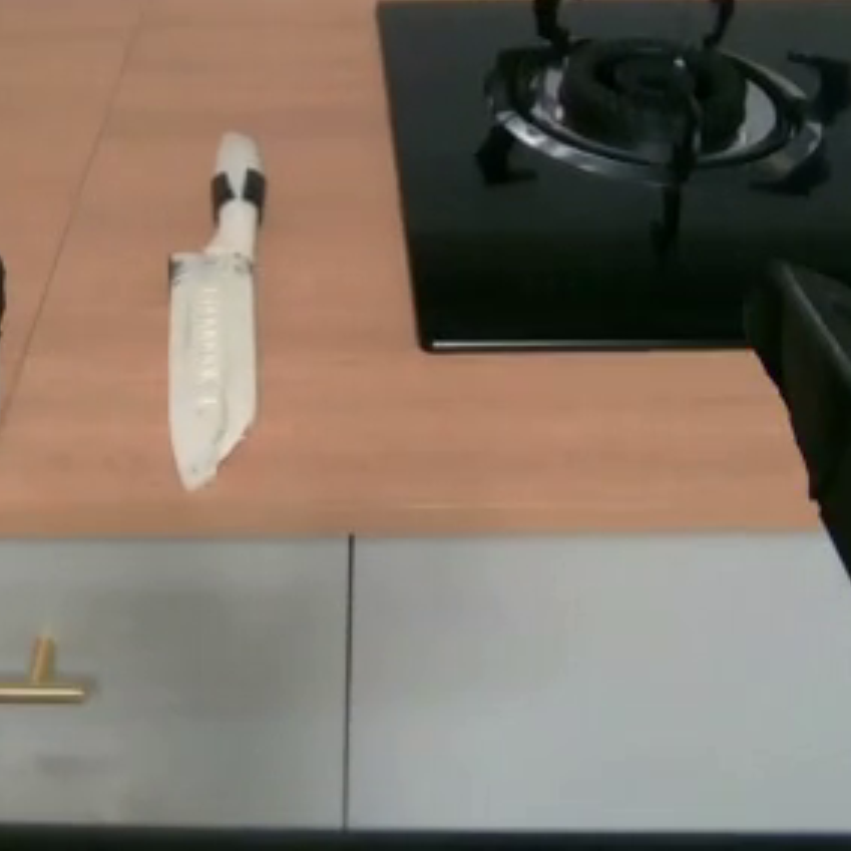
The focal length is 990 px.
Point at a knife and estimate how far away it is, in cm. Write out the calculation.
Pixel: (215, 350)
Endpoints: (173, 309), (252, 312)
Size in pixels = sqrt((252 - 173)^2 + (312 - 309)^2) = 79 px
Physical size ≈ 3.9 cm
Distance = focal length * physical size / size in pixels = 990 * 3.9 / 79 = 48.9 cm
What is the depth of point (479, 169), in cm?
59.7
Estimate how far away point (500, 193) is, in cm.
57.9
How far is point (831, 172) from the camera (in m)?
0.598
